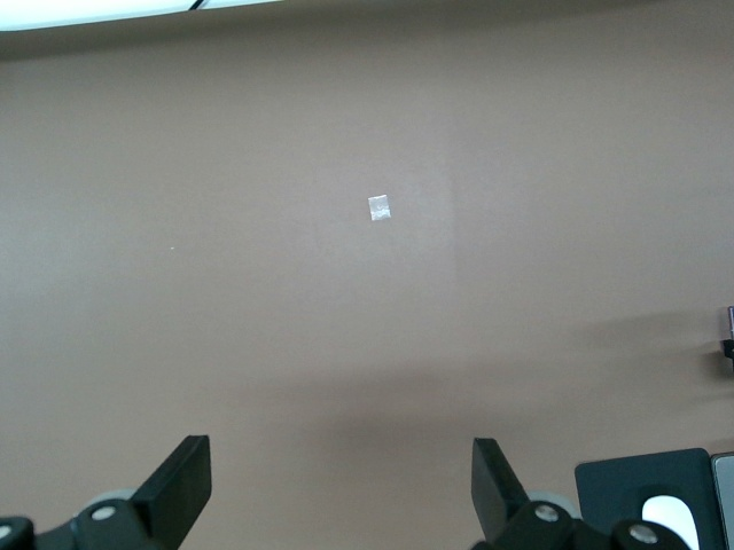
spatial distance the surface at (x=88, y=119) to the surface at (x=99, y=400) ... 37.8 centimetres
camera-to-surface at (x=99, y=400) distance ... 59.5 centimetres
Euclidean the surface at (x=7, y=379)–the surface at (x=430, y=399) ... 57.5 centimetres
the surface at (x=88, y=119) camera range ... 59.1 centimetres
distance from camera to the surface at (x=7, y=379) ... 60.3 centimetres
